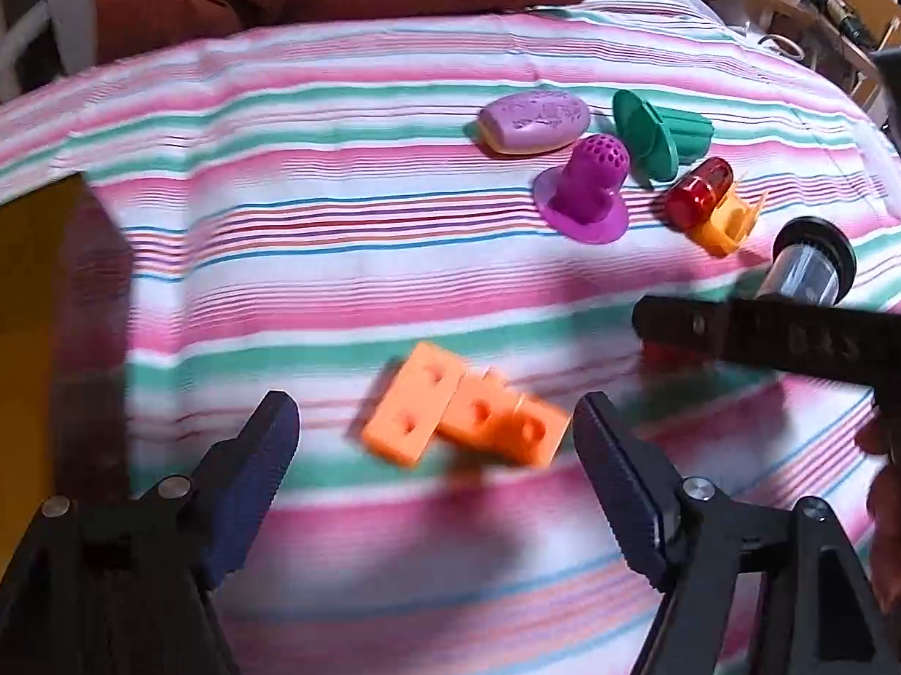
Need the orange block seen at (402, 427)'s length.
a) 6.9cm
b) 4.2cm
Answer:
b) 4.2cm
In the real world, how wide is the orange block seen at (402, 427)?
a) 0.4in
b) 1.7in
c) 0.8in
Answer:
c) 0.8in
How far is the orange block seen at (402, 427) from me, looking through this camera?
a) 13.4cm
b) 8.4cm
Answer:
a) 13.4cm
